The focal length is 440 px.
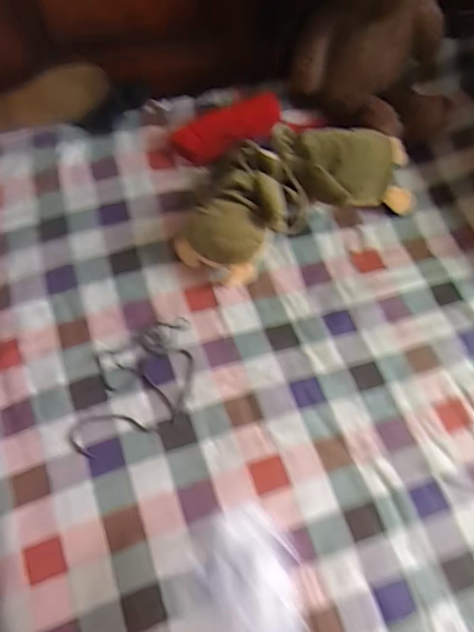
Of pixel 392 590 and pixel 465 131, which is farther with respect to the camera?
pixel 465 131

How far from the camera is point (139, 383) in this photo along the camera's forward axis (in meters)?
0.653

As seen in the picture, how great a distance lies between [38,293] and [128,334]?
0.156m

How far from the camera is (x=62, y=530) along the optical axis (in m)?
0.576

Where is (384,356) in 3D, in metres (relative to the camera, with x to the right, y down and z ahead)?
(0.238, 0.065, 0.704)

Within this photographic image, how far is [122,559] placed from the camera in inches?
22.28

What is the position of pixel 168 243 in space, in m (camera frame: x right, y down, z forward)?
(-0.113, -0.120, 0.720)

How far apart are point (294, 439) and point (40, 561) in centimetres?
37.2

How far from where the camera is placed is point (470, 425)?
0.670 meters

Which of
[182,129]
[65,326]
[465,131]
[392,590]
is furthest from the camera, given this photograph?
[465,131]

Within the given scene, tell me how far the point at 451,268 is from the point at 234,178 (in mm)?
410

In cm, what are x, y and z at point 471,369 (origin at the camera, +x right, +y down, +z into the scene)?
(37.6, 8.5, 70.2)

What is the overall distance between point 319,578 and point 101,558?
287 millimetres

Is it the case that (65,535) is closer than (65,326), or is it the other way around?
(65,535)

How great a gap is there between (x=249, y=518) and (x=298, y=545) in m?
0.102

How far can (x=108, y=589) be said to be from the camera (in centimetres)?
55.2

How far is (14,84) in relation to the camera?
738 millimetres

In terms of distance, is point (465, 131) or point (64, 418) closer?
point (64, 418)

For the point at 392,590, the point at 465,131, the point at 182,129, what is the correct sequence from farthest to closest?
1. the point at 465,131
2. the point at 182,129
3. the point at 392,590

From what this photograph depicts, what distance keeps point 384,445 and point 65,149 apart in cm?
72.2

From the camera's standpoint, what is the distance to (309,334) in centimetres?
69.7

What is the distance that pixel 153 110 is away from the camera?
822mm

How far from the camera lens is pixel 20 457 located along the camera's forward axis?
23.95 inches
